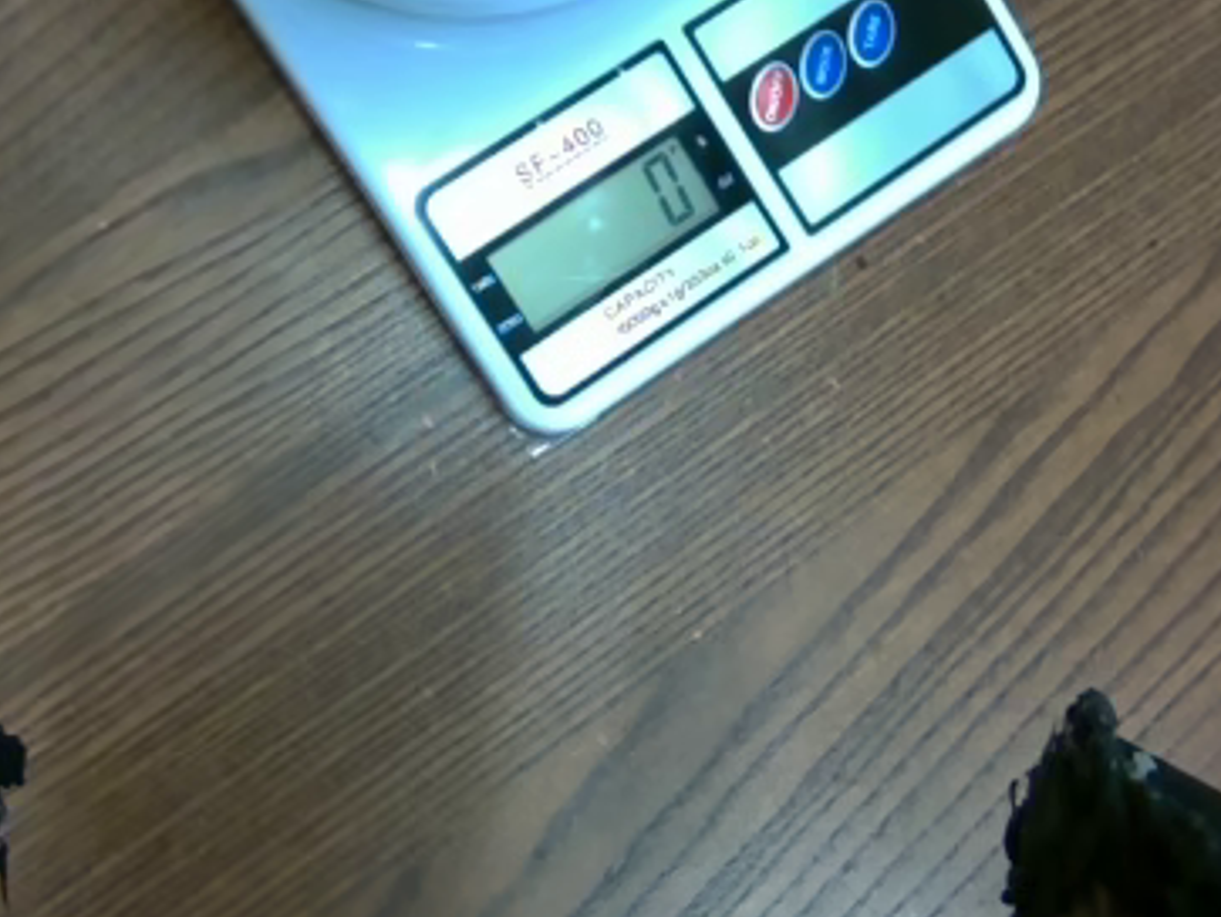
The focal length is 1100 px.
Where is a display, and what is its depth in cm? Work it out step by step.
Position in the image: (585, 247)
Opposite edges: (511, 293), (698, 172)
Apparent size = √((698 - 511)² + (293 - 172)²) = 223 px
Physical size ≈ 5.1 cm
Depth = focal length · physical size / apparent size = 1100 · 5.1 / 223 = 25.2 cm
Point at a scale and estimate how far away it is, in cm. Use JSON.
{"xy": [639, 96], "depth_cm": 24.6}
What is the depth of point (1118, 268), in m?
0.276
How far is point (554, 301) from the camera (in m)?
0.243
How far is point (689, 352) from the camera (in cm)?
25.1
